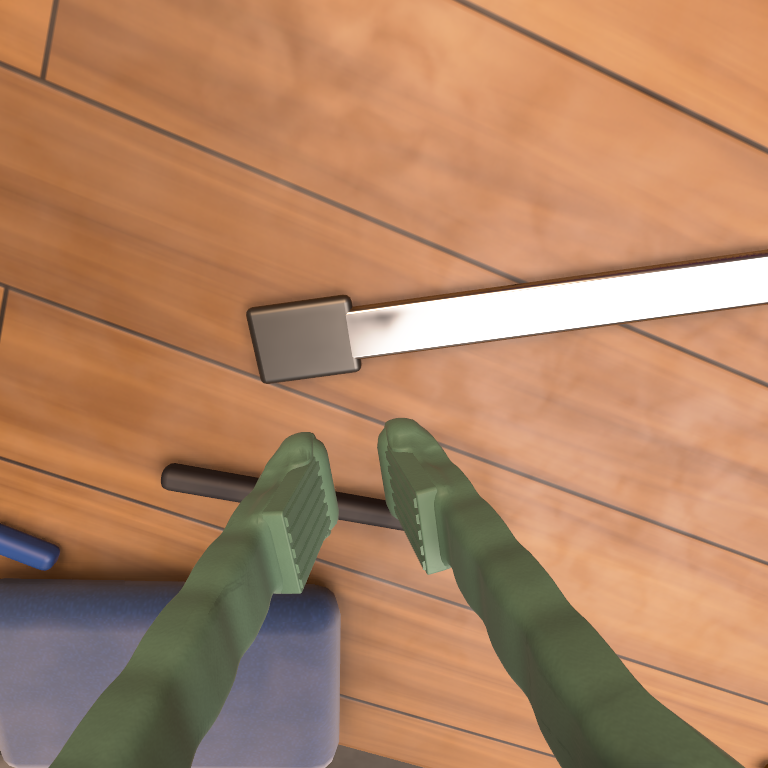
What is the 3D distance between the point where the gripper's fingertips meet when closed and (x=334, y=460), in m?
0.139

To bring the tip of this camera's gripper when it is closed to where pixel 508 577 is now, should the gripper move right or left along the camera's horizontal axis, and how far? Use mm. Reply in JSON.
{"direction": "right", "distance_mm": 32}

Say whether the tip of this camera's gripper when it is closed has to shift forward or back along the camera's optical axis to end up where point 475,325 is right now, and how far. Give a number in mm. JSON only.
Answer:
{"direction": "forward", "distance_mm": 103}

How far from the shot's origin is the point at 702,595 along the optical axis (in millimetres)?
348

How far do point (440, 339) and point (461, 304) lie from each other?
0.021 m

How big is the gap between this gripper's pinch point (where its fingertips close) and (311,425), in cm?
13.3

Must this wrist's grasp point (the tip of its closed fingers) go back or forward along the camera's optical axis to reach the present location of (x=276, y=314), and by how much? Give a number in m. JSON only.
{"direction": "forward", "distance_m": 0.100}

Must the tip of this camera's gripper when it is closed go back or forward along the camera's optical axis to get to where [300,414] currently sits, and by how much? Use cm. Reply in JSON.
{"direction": "forward", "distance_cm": 12.7}

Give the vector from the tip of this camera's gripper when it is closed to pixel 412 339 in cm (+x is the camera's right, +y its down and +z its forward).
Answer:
(2.3, -5.1, 10.5)

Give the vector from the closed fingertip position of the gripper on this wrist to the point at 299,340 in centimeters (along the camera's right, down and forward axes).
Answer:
(-3.5, -5.1, 10.4)

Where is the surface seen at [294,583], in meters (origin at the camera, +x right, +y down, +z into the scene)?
(-0.023, 0.052, 0.140)

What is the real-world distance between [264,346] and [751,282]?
0.817ft

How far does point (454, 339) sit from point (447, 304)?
0.019 metres

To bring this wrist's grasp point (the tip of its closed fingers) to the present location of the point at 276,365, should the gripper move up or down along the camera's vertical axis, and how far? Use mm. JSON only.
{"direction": "up", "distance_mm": 38}

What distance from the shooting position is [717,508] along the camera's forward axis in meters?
0.326

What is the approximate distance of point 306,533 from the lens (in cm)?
14.6

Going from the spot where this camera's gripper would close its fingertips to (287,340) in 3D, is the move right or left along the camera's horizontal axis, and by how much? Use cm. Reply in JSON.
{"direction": "left", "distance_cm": 4.1}

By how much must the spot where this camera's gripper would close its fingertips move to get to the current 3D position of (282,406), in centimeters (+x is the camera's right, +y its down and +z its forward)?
(-4.8, -1.6, 12.5)

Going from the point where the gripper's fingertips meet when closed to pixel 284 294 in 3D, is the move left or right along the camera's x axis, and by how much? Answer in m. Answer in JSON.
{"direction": "left", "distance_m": 0.043}

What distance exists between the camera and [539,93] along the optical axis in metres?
0.249
